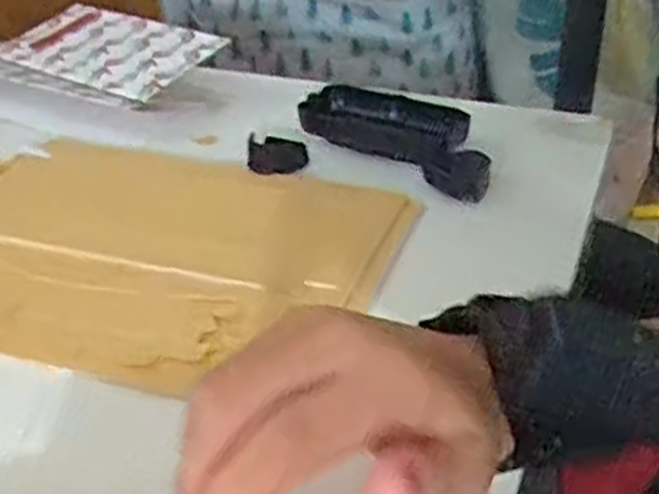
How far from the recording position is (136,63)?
593 mm

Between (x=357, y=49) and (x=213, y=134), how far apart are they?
2.808 feet

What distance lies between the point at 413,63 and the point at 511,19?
0.176 metres

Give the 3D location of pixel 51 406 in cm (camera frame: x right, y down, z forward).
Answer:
(-12.0, 6.9, 37.3)

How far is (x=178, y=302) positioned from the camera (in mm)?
421

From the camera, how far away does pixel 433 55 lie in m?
1.372

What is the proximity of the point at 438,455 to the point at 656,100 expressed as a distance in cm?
130.0

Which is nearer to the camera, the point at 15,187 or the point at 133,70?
the point at 15,187

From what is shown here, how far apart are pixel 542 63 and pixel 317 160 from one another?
93.7cm

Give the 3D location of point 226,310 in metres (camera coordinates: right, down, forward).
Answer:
(-0.050, 0.031, 0.415)

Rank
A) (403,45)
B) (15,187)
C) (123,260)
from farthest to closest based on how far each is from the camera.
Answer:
(403,45) > (15,187) > (123,260)

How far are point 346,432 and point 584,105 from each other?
4.242ft

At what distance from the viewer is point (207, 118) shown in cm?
60.8

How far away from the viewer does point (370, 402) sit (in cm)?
22.0

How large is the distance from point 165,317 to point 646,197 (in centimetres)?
119.8

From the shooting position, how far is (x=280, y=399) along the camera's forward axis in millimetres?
216

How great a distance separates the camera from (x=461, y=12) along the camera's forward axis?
4.565 ft

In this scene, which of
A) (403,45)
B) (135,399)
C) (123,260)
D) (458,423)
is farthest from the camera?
(403,45)

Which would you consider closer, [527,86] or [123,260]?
[123,260]

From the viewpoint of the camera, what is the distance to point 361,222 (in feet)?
1.610

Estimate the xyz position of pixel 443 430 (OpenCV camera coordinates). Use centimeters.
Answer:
(3.1, 5.0, 22.8)

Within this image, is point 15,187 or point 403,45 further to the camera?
point 403,45

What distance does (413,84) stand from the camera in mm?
1443
